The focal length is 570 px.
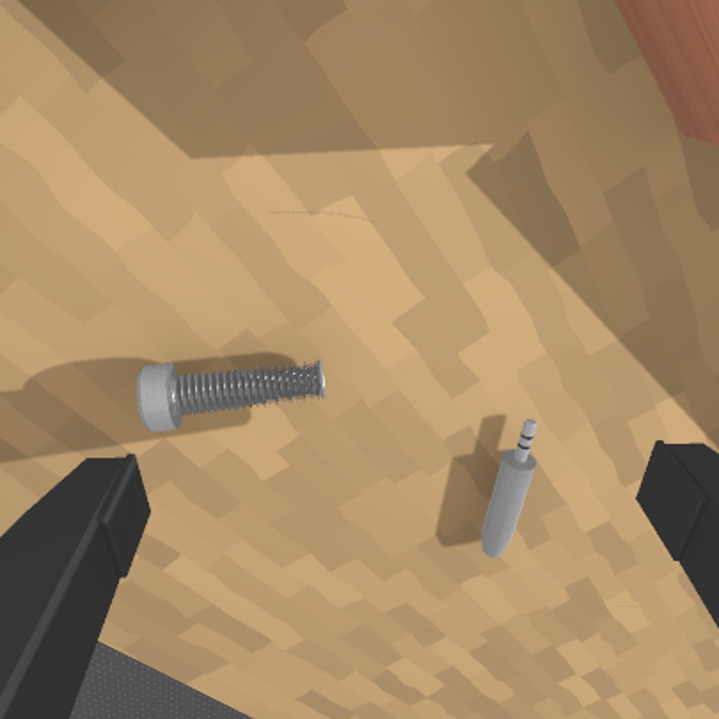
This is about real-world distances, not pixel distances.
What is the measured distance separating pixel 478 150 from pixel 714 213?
6.3 centimetres

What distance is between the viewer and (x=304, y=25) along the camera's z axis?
10.6 cm

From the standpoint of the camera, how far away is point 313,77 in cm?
11.1

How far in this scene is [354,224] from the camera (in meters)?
0.127

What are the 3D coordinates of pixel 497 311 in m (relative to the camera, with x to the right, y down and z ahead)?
(0.035, -0.012, 0.144)

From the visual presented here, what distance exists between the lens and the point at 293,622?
0.648ft

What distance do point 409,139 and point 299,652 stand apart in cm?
18.0

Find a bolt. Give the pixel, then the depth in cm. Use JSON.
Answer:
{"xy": [219, 391], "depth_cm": 13.1}

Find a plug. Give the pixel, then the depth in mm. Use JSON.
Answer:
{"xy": [508, 494], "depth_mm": 167}

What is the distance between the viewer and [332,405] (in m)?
0.151

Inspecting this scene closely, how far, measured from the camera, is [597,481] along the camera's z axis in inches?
7.20

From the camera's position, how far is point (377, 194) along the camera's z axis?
12.4cm

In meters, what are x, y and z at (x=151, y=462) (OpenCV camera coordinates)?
(-0.055, 0.028, 0.152)

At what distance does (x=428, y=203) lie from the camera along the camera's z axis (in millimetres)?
127

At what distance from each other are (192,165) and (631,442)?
14.7cm
